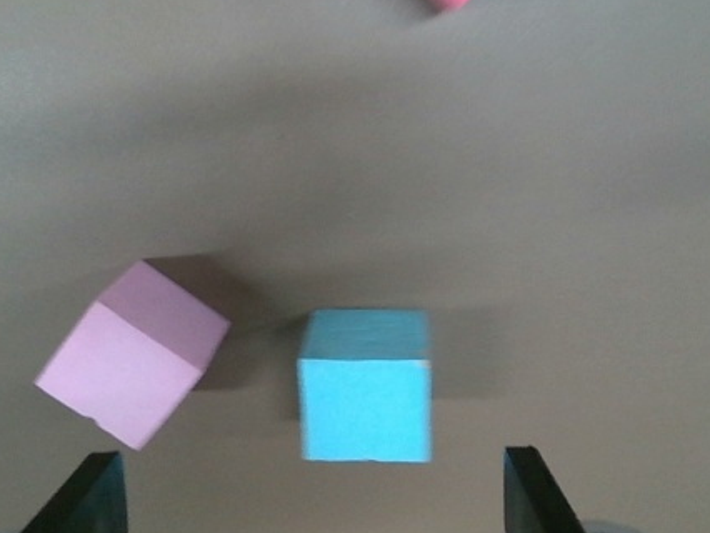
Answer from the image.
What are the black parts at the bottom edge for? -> Gripping objects
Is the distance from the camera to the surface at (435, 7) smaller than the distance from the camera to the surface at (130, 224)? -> Yep
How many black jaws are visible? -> Two
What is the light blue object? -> A cube-shaped block
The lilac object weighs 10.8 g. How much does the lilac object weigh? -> The lilac object weighs 10.8 g.
